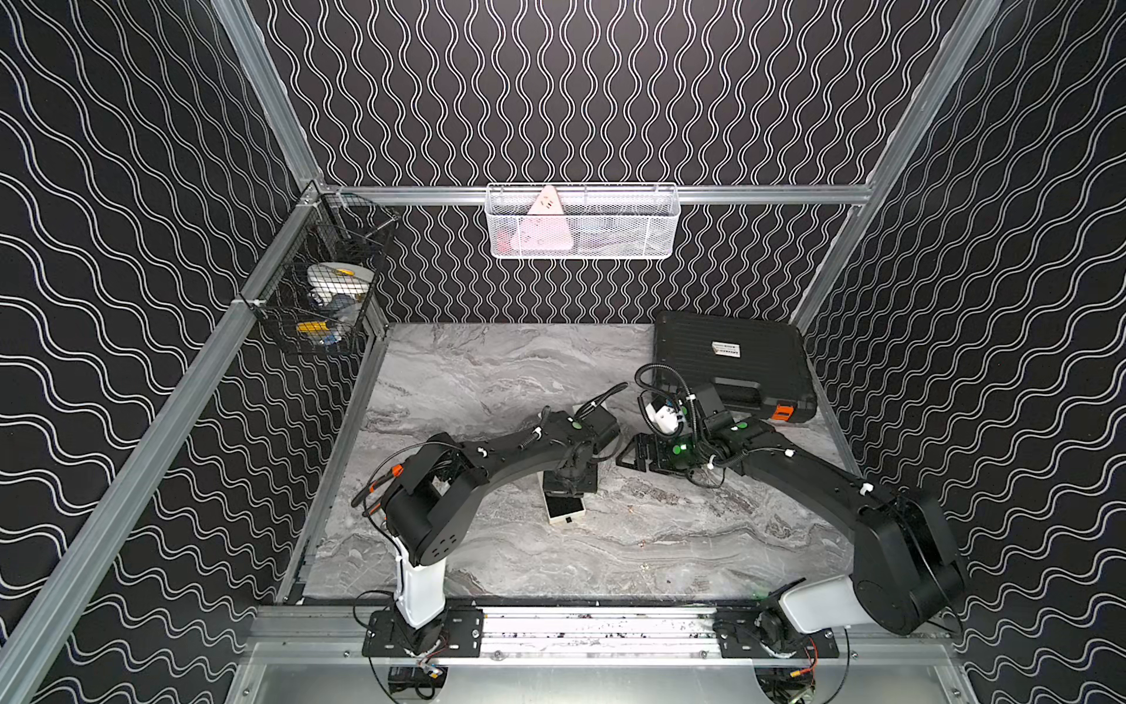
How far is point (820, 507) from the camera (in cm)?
51.8
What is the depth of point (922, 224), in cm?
82.7
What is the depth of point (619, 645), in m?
0.755
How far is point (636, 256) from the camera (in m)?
0.934
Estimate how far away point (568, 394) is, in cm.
108.6
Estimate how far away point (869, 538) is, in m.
0.436
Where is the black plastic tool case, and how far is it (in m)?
(767, 366), 1.051 m
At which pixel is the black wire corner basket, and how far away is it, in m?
(339, 308), 0.863 m
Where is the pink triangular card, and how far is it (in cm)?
(545, 227), 87.9 cm
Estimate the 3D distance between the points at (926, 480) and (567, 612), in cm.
70.6
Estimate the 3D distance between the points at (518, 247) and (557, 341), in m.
0.339
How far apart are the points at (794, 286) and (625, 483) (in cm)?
71.0
